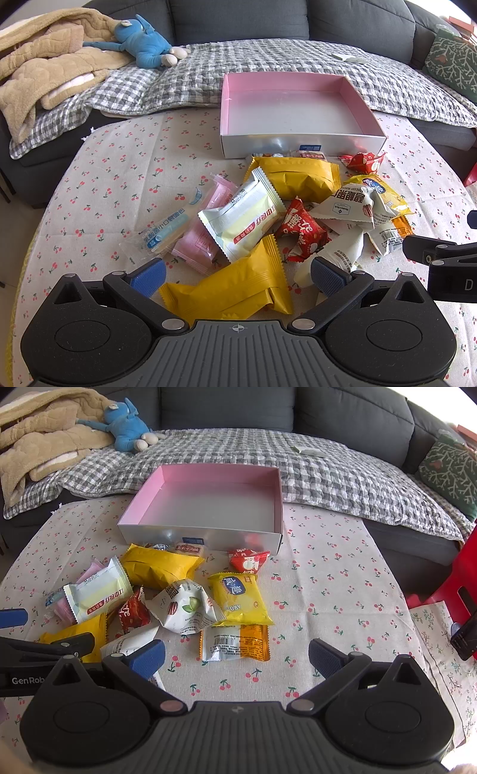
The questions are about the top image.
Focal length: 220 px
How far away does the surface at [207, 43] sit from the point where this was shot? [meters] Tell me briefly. Depth: 0.67 metres.
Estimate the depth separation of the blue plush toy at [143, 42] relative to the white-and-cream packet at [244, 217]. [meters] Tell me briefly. Just about 0.32 metres.
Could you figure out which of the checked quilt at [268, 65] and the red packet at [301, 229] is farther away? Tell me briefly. Probably the checked quilt.
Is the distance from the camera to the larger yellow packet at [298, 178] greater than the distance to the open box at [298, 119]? no
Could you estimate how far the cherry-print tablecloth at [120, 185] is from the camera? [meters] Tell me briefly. The depth is 0.31 metres.
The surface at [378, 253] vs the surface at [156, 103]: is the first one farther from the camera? no
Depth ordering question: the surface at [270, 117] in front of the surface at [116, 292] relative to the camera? no
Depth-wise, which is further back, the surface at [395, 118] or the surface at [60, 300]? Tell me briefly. The surface at [395, 118], by depth.
